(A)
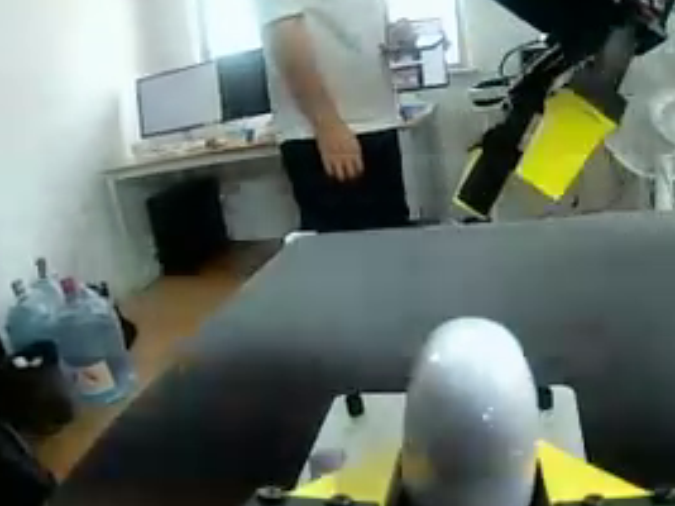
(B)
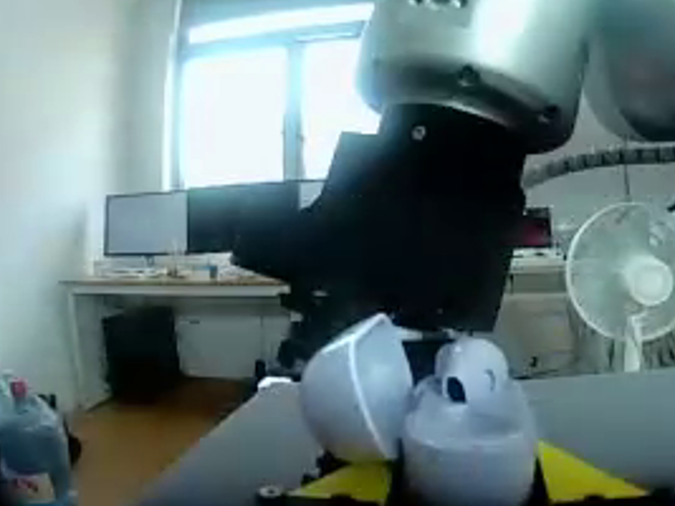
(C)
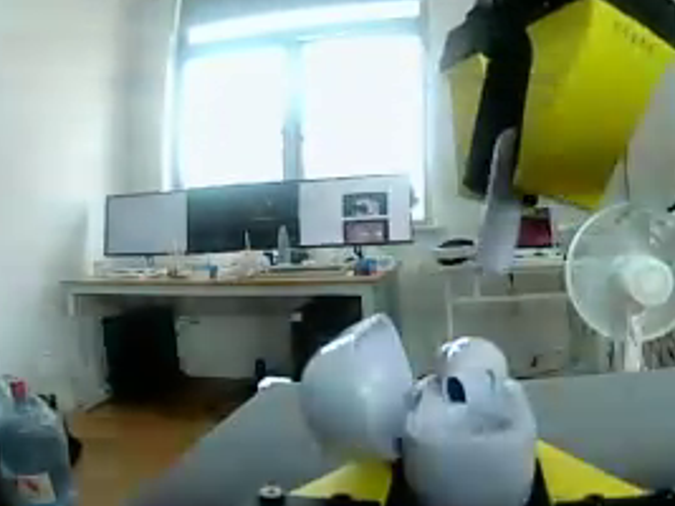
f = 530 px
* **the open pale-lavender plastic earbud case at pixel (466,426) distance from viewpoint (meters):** 0.09
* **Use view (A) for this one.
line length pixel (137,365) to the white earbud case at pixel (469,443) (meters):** 2.27
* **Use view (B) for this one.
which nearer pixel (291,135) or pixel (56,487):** pixel (56,487)
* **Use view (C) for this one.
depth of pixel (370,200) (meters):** 2.60
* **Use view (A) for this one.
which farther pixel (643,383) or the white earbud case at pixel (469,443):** pixel (643,383)
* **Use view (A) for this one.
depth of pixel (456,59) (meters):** 2.63
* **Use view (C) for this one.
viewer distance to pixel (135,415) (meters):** 2.62
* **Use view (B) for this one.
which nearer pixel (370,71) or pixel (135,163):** pixel (370,71)
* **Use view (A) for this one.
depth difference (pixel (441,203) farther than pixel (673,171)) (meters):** 1.76
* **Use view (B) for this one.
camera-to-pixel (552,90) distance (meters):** 0.17
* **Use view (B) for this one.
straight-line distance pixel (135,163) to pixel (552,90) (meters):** 3.39
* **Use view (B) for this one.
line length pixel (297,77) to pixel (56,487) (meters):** 2.48
